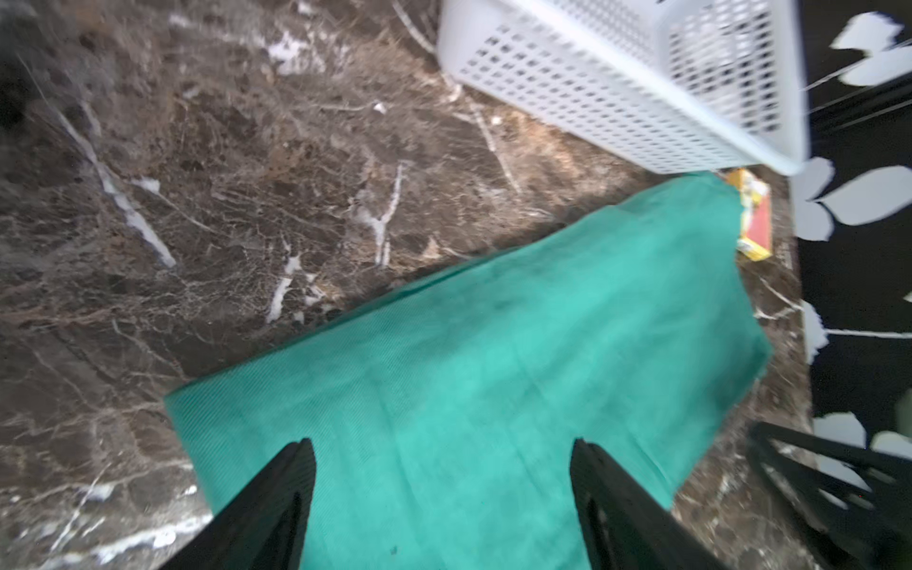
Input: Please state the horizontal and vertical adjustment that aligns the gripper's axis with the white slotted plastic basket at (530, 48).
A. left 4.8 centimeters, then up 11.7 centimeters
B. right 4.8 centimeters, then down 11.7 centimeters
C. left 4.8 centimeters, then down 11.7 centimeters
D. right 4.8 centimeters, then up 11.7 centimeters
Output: D.
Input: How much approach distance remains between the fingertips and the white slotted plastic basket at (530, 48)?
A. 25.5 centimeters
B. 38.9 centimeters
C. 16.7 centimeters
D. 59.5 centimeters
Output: C.
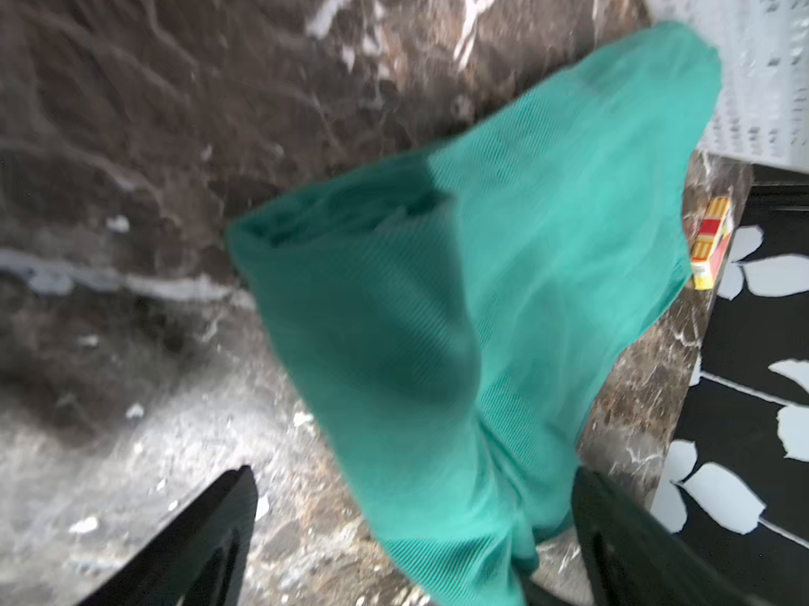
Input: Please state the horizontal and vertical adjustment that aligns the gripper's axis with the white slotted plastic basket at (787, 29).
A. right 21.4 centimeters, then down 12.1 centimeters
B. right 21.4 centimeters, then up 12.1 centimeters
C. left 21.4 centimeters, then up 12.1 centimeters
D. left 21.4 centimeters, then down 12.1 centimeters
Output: B.
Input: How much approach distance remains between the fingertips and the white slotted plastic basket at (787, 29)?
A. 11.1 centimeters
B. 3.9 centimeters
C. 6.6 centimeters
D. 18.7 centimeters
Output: D.
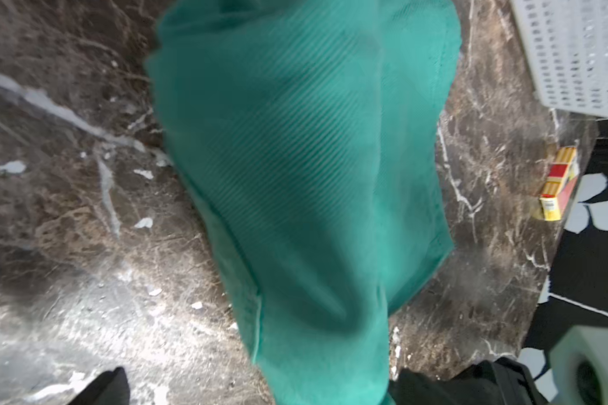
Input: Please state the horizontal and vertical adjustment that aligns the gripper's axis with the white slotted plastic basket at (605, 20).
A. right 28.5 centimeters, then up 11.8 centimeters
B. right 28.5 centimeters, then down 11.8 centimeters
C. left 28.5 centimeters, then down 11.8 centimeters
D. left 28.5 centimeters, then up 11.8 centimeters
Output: A.
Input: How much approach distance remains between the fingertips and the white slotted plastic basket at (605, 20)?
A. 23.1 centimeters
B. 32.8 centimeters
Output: A.
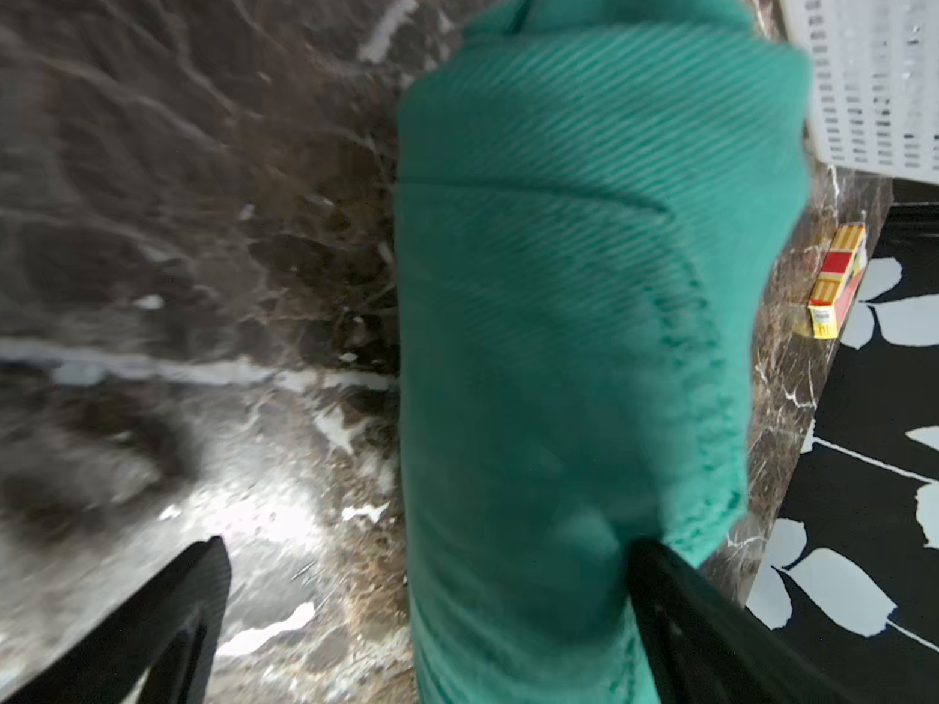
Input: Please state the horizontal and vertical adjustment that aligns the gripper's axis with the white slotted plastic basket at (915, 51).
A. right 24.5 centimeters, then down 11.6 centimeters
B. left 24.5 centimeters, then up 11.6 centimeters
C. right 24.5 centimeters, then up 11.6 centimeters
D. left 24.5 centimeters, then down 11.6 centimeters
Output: C.
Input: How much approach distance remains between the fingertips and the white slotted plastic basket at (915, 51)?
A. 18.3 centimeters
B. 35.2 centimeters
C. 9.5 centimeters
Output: A.
